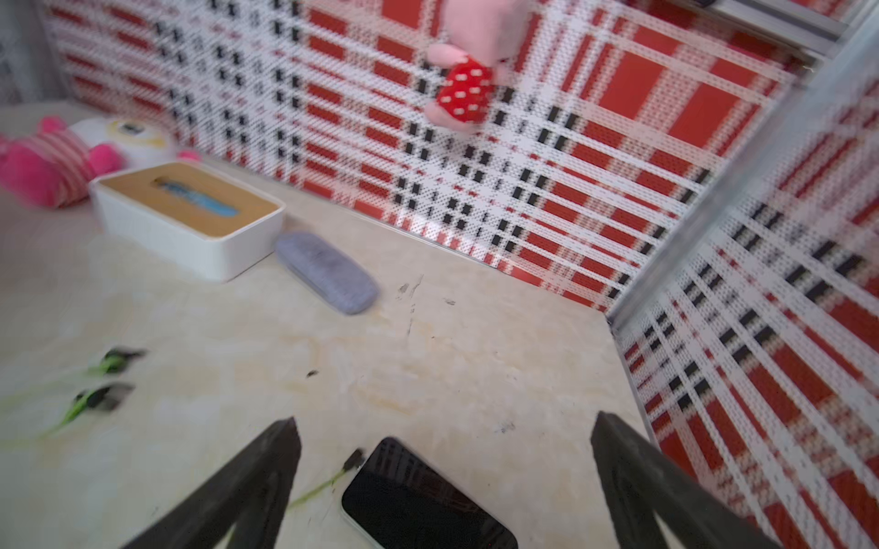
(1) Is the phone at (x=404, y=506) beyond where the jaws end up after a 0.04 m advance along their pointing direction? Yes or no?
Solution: yes
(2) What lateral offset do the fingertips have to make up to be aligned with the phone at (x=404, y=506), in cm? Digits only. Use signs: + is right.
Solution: -3.4
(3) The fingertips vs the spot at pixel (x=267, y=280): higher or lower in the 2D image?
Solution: lower
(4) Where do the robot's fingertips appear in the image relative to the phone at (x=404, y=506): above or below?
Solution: above
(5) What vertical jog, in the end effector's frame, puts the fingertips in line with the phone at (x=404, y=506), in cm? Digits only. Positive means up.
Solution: -19.7
